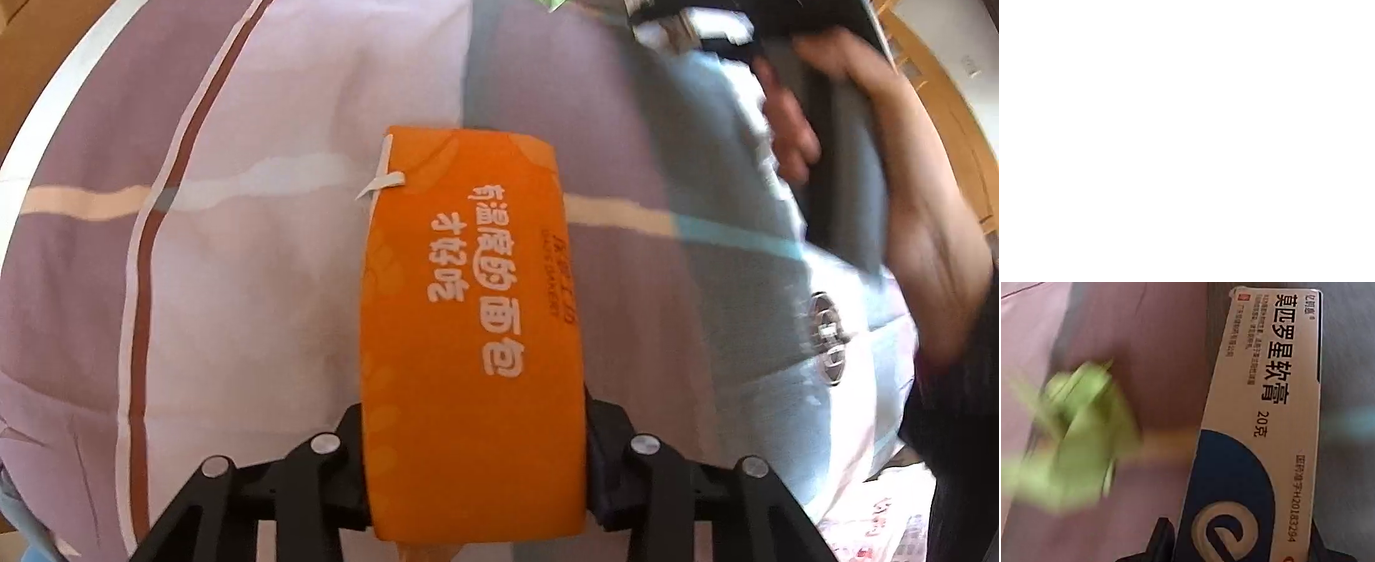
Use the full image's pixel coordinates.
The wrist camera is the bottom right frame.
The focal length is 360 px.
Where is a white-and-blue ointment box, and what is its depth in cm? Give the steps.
Position in the image: (1260, 437)
Endpoints: (1197, 439), (1317, 454)
Span in the image = sqrt((1317 - 1197)**2 + (454 - 439)**2) = 121 px
Physical span ~ 3.8 cm
Distance = focal length * physical span / span in the image = 360 * 3.8 / 121 = 11.3 cm
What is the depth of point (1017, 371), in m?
0.22
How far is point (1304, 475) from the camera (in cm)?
10.6
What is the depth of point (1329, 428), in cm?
16.2
